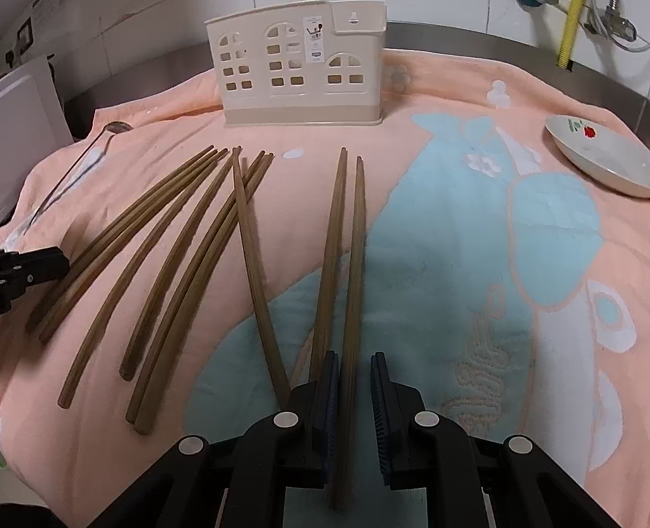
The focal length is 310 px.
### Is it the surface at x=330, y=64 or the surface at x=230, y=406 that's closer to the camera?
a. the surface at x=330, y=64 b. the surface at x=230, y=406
b

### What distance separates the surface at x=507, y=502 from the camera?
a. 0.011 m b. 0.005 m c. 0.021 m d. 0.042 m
d

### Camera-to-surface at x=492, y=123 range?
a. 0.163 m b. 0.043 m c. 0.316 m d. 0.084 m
c

